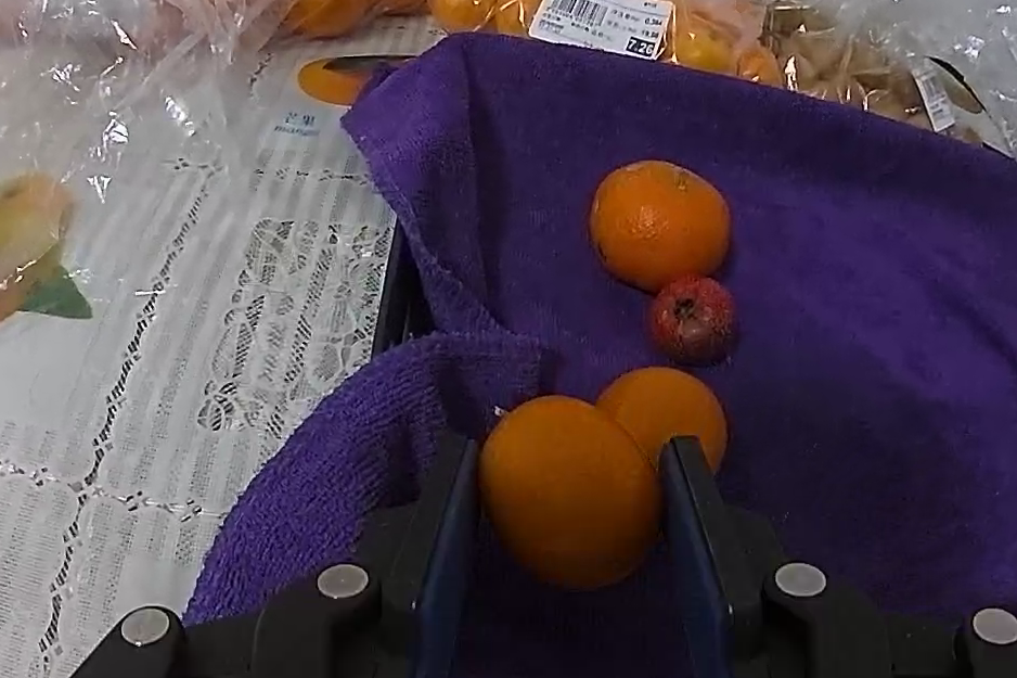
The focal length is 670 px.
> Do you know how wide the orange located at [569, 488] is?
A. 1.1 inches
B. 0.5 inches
A
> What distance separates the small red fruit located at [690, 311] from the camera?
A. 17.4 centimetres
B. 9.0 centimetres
A
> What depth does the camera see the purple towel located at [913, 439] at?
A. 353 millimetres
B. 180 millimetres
B
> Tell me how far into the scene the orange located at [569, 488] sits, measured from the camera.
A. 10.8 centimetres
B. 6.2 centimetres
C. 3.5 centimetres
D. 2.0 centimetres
A
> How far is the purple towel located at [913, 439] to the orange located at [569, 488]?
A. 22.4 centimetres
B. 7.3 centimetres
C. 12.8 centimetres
C
